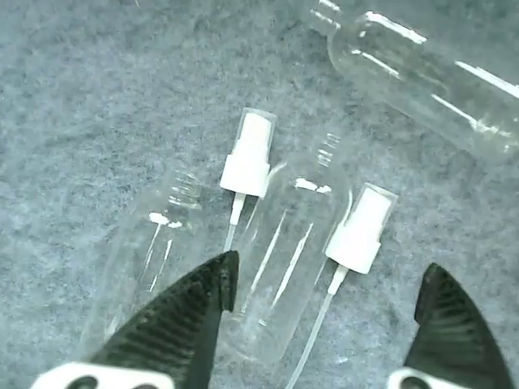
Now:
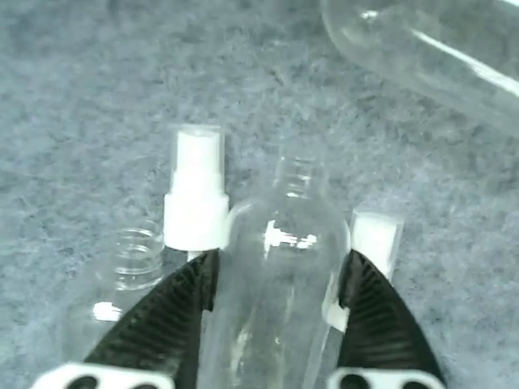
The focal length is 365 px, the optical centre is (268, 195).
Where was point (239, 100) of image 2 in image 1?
[267, 96]
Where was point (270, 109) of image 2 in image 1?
[287, 105]
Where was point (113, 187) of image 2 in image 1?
[169, 145]
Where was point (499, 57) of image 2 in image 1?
[439, 90]
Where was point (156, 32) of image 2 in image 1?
[221, 47]
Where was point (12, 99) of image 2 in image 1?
[114, 76]
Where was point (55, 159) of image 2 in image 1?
[133, 120]
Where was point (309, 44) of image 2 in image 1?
[318, 67]
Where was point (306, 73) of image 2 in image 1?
[313, 85]
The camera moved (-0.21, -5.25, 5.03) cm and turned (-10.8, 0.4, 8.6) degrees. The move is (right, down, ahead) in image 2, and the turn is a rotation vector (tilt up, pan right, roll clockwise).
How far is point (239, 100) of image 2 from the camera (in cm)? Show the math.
Same point in image 1: (267, 96)
Lens distortion: small
Corrected for the turn = (267, 96) rotated by (10.8, -0.4, -8.6) degrees = (243, 19)
Parallax in y = 19 - 100 = -81 px
Pixels from centre = 19 - 195 = -176 px
Depth = (focal length · move down - pixels from centre · move ahead) / parallax = (365 · (-5.25) - (-176) · 5.03) / (-81) = (-1916.25 - (-885.28)) / (-81) = -1030.97 / (-81) = 12.7 cm
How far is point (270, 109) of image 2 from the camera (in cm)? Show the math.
Same point in image 1: (287, 105)
Lens distortion: small
Corrected for the turn = (287, 105) rotated by (10.8, -0.4, -8.6) degrees = (266, 26)
Parallax in y = 26 - 109 = -83 px
Pixels from centre = 26 - 195 = -169 px
Depth = (focal length · move down - pixels from centre · move ahead) / parallax = (365 · (-5.25) - (-169) · 5.03) / (-83) = (-1916.25 - (-850.07)) / (-83) = -1066.18 / (-83) = 12.8 cm
